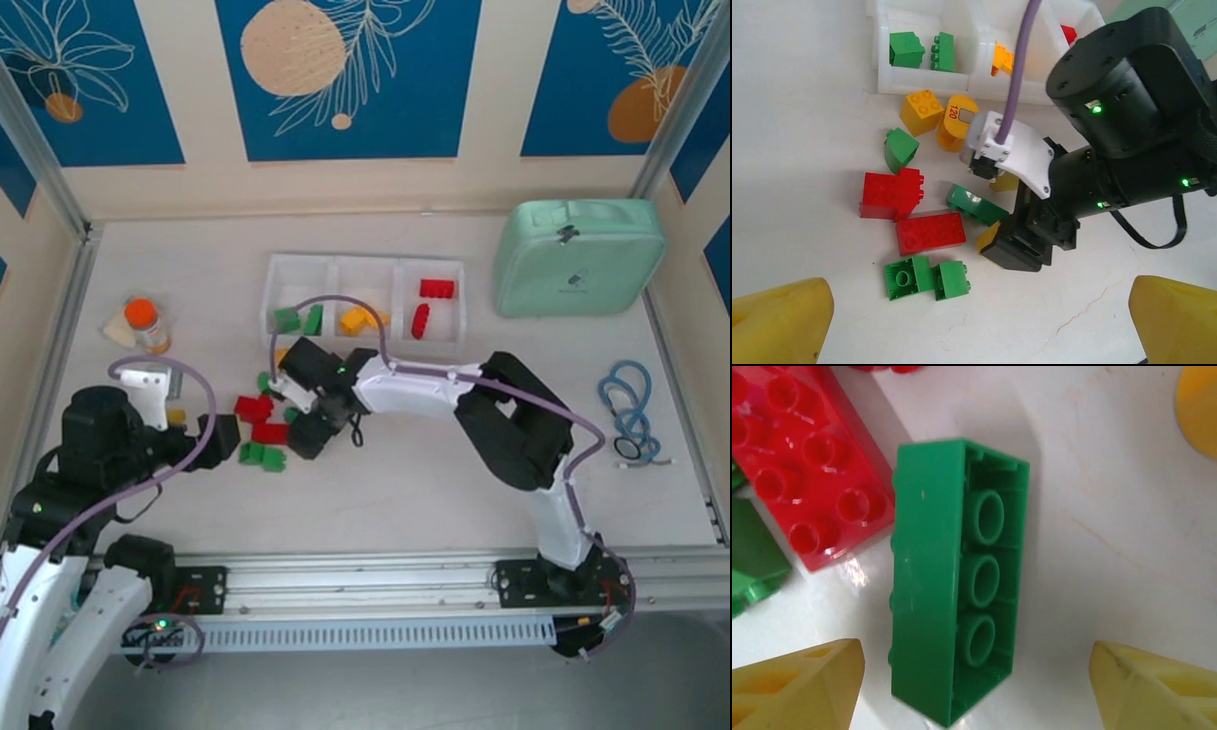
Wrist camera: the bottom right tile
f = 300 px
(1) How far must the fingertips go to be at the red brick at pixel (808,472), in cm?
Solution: About 7.2 cm
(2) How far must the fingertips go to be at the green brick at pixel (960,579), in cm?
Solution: About 3.6 cm
